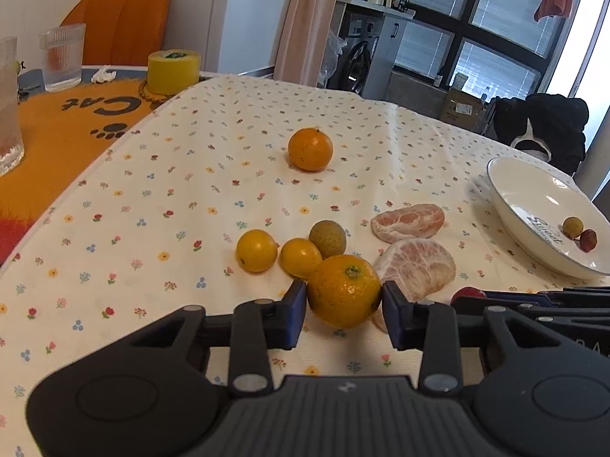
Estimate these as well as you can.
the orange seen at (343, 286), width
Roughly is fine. It's about 3 centimetres across.
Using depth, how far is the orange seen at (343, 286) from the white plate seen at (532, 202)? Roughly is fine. ~33 centimetres
